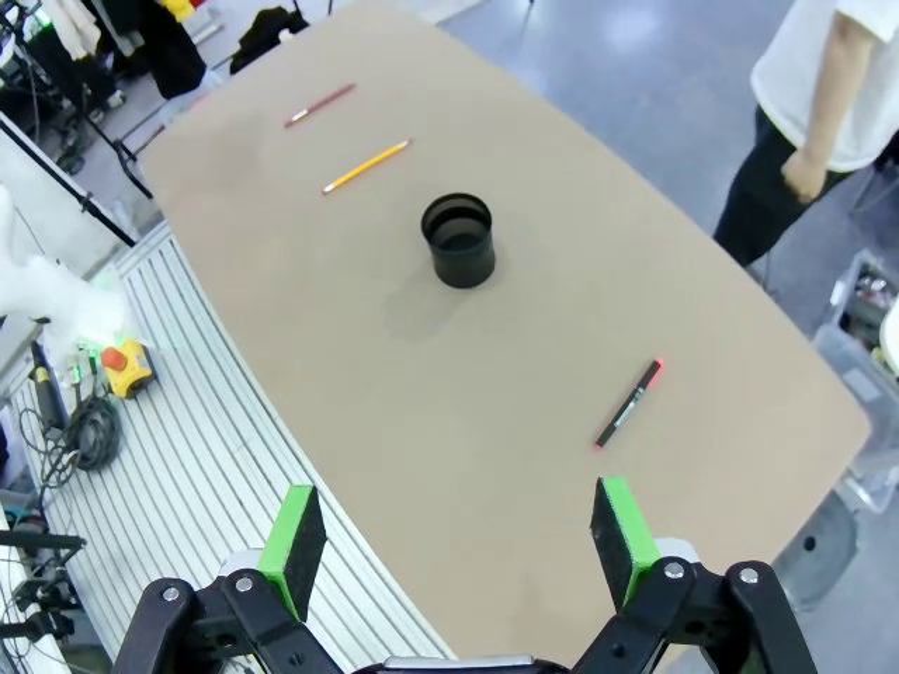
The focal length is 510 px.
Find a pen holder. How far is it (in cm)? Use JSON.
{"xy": [457, 223], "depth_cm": 62.5}
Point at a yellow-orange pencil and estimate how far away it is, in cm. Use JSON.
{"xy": [388, 153], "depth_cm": 73.9}
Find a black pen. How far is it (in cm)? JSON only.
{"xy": [653, 371], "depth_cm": 58.3}
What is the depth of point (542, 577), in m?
0.536
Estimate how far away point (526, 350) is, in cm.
62.1
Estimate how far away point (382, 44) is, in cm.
83.2
